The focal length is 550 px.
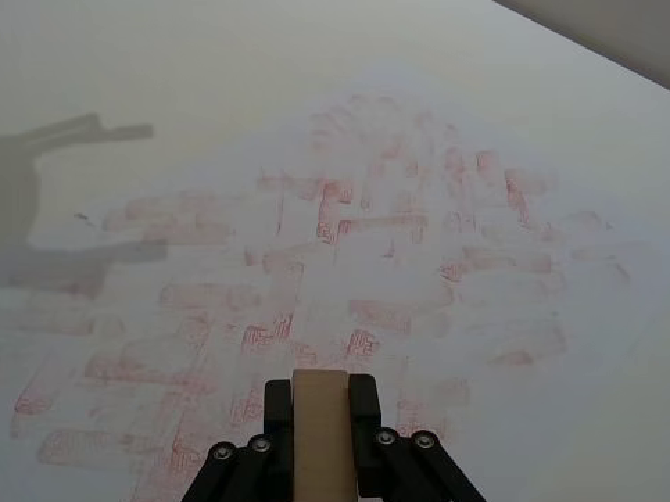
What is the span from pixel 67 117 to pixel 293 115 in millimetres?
122

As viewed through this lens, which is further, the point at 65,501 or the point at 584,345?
the point at 584,345

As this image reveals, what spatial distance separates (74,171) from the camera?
0.850ft

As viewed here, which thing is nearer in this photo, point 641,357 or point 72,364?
point 72,364

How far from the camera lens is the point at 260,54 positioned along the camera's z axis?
34.6cm

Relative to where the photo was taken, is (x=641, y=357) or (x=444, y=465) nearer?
(x=444, y=465)

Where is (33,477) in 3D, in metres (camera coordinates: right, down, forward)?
(-0.099, 0.075, 0.172)

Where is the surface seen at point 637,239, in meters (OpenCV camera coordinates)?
(0.152, -0.006, 0.282)

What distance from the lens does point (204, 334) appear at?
214mm

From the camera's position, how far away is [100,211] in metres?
0.25

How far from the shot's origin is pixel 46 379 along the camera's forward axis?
0.19 metres

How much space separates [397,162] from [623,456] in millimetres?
169

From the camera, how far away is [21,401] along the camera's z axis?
18.6 cm

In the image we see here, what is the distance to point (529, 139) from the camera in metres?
0.32

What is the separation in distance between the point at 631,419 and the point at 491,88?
0.715 feet

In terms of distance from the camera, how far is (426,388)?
0.21 meters

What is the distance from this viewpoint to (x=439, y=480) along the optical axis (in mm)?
134

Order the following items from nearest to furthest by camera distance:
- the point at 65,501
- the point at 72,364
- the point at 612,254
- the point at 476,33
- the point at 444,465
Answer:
the point at 444,465 → the point at 65,501 → the point at 72,364 → the point at 612,254 → the point at 476,33

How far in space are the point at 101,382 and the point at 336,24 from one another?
0.29 m

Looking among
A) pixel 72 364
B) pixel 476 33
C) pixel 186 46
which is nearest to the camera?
pixel 72 364

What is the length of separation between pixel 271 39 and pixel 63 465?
28.3cm

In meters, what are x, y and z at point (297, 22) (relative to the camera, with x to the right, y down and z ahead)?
(-0.026, -0.158, 0.377)

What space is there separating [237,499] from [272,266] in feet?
0.41
